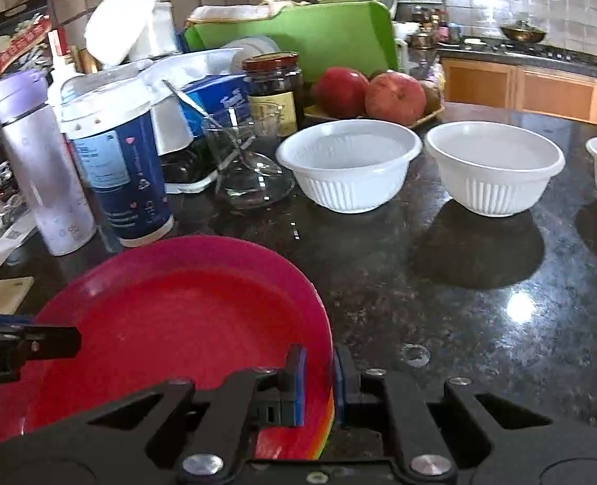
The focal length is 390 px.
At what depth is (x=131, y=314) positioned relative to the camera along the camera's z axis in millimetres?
191

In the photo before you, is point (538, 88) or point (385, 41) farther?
point (538, 88)

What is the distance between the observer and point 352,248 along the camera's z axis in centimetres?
30.4

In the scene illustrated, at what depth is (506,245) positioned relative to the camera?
11.05 inches

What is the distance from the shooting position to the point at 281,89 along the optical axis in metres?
0.40

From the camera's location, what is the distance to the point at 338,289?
0.27m

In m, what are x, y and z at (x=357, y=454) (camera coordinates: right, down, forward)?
(0.027, 0.101, 0.165)

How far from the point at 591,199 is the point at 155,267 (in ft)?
1.32

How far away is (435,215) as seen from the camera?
32.7cm

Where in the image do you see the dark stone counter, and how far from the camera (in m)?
(545, 334), 0.204 m

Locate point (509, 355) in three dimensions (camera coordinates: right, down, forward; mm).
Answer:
(124, 65, 197)

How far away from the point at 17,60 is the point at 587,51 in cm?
332.2

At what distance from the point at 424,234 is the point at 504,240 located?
0.222ft

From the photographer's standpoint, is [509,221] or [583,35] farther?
[583,35]

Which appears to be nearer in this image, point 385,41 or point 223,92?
point 223,92

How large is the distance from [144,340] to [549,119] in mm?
647

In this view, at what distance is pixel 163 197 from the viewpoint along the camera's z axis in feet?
1.16

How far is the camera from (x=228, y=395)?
8.0 centimetres
